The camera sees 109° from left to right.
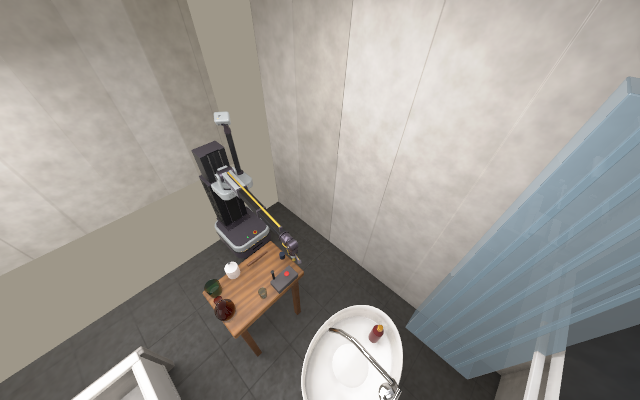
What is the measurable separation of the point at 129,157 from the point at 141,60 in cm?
111.6

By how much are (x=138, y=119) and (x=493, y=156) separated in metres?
3.439

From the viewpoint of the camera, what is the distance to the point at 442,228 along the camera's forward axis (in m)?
1.634

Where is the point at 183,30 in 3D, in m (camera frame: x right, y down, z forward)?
(-1.528, -1.897, 2.570)

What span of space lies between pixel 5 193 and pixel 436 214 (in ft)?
12.755

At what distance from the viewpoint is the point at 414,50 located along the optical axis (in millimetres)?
1190

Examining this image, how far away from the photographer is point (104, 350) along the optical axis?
2037mm

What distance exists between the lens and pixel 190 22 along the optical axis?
8.464 feet

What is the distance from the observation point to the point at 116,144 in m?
2.646

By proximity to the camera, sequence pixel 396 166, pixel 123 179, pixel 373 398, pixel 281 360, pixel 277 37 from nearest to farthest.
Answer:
pixel 373 398
pixel 396 166
pixel 277 37
pixel 281 360
pixel 123 179

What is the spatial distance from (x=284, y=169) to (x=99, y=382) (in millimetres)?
2224

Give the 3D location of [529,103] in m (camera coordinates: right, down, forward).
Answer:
(0.906, -0.417, 0.993)

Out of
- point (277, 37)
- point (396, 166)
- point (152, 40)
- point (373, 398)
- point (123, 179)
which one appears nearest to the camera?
point (373, 398)

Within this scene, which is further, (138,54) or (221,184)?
(138,54)

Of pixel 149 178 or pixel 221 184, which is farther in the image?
pixel 149 178

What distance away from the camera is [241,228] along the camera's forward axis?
2.709 meters

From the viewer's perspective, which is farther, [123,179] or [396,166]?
[123,179]

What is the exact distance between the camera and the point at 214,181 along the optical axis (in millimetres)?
2273

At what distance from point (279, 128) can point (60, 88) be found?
2020mm

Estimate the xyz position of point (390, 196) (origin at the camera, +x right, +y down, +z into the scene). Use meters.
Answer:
(0.558, -0.028, 1.819)

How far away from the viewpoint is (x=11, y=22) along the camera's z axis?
177.9cm

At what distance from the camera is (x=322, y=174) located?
7.525 feet

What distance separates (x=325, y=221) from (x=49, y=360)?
2750 mm
